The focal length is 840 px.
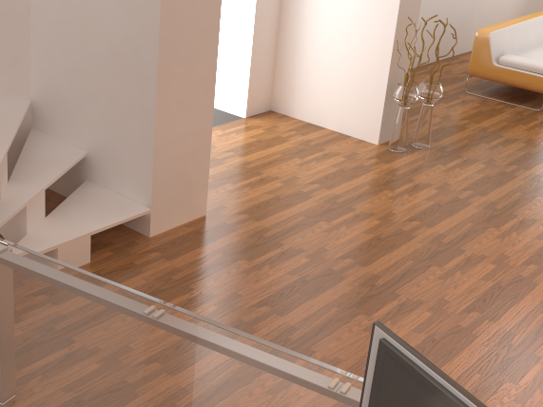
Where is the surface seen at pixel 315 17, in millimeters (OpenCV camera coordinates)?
(362, -1543, 6978)

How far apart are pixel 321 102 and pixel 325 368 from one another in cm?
474

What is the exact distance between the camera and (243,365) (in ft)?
8.55

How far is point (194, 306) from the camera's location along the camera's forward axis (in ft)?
14.2

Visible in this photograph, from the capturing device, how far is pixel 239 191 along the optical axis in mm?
5765

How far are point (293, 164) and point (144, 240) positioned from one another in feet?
5.66

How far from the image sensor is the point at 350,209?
567 cm

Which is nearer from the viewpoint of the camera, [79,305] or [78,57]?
[79,305]

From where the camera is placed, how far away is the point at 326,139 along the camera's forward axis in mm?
6945

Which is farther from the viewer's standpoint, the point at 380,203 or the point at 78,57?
the point at 380,203

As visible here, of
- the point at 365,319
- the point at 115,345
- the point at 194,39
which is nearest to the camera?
the point at 115,345

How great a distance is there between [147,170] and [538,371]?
7.69ft

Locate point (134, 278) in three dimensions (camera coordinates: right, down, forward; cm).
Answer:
(-74, 40, 454)

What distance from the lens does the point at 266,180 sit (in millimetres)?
6002

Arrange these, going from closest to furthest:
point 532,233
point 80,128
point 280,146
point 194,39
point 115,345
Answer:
point 115,345
point 194,39
point 80,128
point 532,233
point 280,146

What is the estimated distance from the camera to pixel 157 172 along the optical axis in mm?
4862

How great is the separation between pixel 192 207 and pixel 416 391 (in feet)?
11.1

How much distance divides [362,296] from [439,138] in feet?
9.82

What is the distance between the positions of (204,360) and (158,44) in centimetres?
238

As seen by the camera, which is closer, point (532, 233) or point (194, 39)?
point (194, 39)

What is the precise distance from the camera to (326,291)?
4614mm

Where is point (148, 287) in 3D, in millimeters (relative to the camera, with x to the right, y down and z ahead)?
(-650, 445, 4458)

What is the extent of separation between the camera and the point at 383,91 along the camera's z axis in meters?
6.77
